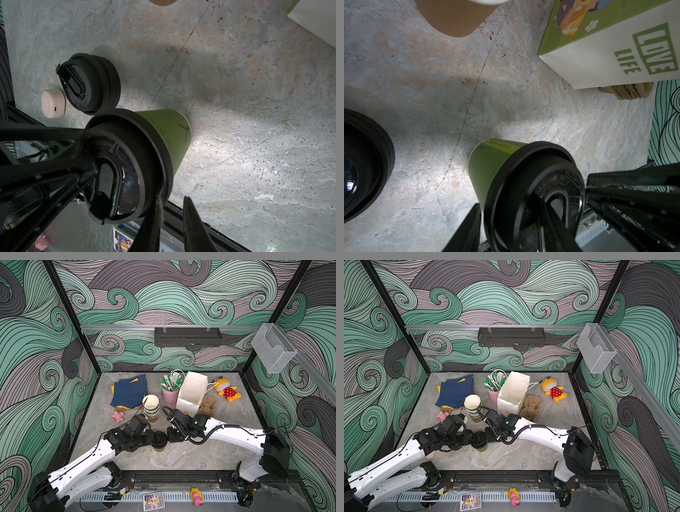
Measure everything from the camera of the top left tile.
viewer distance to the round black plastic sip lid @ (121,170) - 9.6 centimetres
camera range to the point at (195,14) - 16.4 centimetres
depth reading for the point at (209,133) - 18.8 centimetres
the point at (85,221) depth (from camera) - 38.1 centimetres
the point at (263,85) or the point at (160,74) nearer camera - the point at (263,85)
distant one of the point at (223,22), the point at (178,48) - the point at (178,48)
